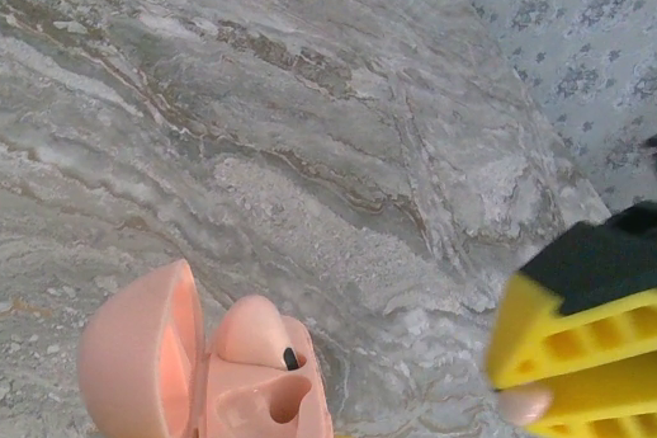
Query: Ignoring how they appear in the image, which is smaller: the lid or the seated earbud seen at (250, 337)?
A) the seated earbud
B) the lid
Result: A) the seated earbud
Query: Is the seated earbud found to the left or right of the lid in this wrist-cam image?
A) left
B) right
Result: B) right
Query: Considering the location of the pink case seen at (157, 391), what displacement along the camera's left/right, up/down and forward/back would the seated earbud seen at (250, 337) need to reach it?
Result: left 0.5 inches, down 0.2 inches, back 0.9 inches
